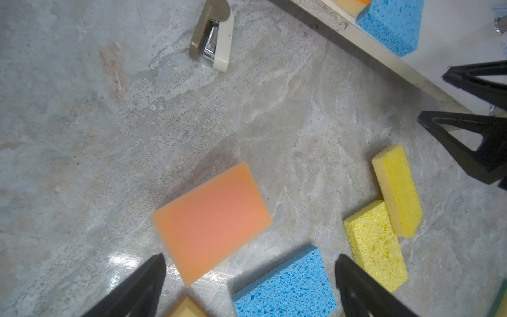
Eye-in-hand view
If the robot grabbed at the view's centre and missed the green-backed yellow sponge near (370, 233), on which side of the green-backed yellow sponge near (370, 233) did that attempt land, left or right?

left

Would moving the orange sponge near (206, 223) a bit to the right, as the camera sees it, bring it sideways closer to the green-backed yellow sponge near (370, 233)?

yes

